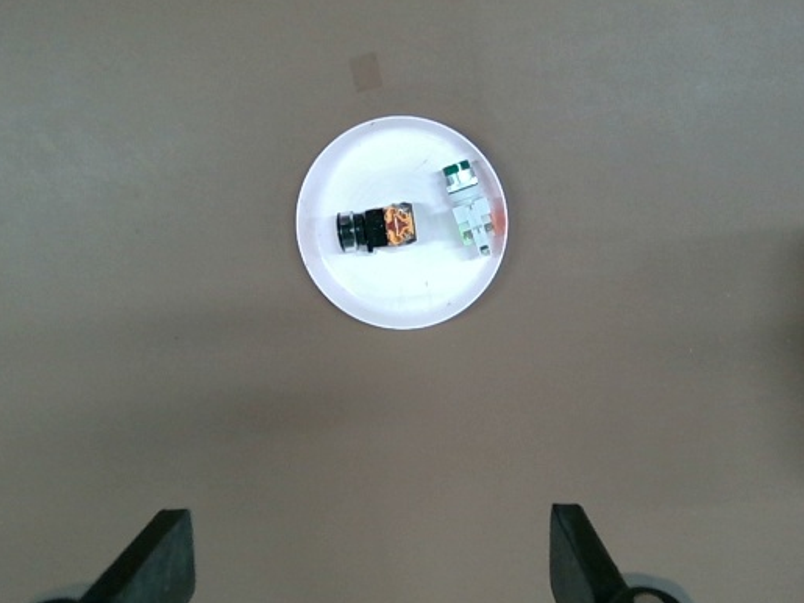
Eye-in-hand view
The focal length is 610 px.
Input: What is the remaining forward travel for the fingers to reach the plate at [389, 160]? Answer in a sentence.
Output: Depth-wise, along the approach, the plate at [389, 160] lies in front of the fingers by 38.3 cm.
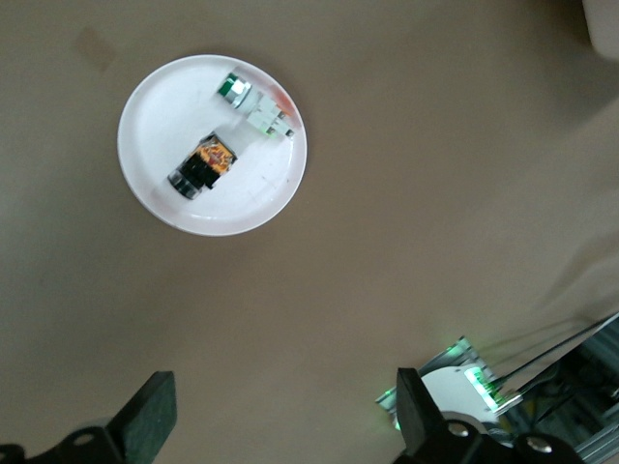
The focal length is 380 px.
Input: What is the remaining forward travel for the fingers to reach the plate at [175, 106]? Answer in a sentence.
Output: Depth-wise, along the approach, the plate at [175, 106] lies in front of the fingers by 21.6 cm.
